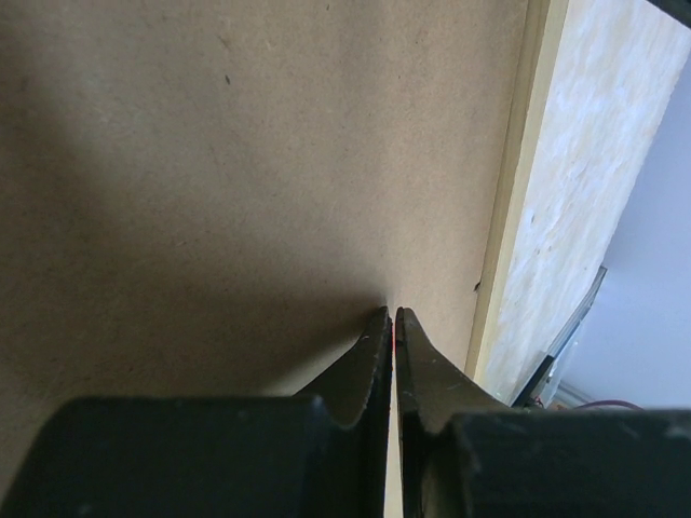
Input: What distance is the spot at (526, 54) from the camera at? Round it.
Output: 16 cm
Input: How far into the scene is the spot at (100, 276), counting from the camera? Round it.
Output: 8 cm
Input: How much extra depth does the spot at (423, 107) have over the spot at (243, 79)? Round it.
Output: 5 cm
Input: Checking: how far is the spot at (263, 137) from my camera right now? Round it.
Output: 9 cm
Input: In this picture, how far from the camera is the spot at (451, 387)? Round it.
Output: 8 cm
